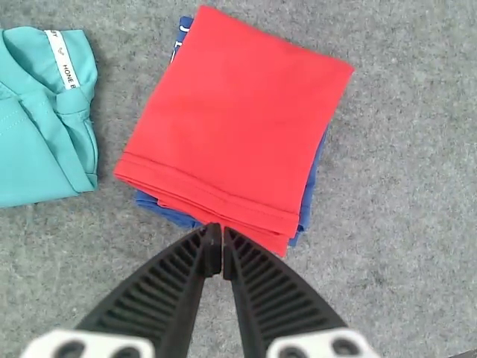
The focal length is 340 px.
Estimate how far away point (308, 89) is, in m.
0.268
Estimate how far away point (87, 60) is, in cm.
26.9
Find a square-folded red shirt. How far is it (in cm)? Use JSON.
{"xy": [222, 145], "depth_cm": 24.9}
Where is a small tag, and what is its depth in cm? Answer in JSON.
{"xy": [55, 37], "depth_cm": 26.2}
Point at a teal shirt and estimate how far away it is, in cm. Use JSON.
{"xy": [48, 148], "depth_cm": 25.7}
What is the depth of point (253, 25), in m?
0.312
